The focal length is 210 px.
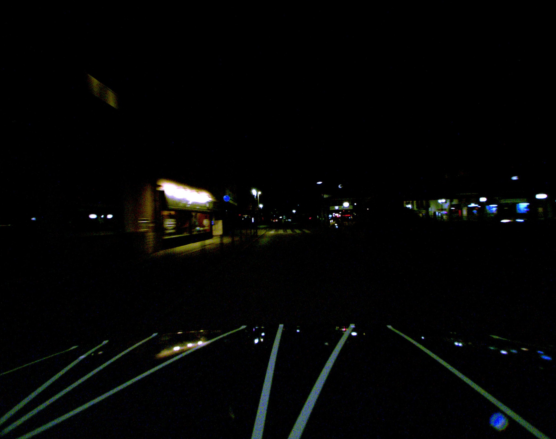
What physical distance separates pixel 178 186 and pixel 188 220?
2297 millimetres

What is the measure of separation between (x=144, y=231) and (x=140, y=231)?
0.81 ft

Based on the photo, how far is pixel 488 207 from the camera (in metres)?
37.7

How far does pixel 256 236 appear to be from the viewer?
19.1 m

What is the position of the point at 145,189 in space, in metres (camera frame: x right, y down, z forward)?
(-5.98, -1.34, 9.58)

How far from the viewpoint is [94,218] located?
767 cm

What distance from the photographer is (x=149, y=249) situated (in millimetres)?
9660

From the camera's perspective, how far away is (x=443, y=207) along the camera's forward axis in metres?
43.8

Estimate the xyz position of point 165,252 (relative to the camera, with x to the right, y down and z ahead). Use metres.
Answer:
(-5.77, 1.67, 10.84)

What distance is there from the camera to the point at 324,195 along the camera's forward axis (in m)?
22.9

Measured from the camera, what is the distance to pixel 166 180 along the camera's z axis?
11091 mm

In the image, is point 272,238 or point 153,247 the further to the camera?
point 272,238

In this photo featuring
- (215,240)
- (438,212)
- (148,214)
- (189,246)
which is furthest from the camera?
(438,212)

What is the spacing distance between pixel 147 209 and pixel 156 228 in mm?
969

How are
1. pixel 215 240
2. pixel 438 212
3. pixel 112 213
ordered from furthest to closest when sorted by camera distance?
pixel 438 212 > pixel 215 240 > pixel 112 213

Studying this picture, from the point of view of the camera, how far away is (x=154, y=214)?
397 inches

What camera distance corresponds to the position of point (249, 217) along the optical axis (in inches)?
2327

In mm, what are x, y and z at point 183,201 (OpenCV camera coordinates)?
(-5478, -1016, 12311)

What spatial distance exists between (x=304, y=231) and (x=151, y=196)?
17919 mm

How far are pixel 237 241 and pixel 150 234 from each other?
634cm

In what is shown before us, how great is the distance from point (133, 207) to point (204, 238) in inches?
275

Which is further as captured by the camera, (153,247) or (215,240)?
(215,240)
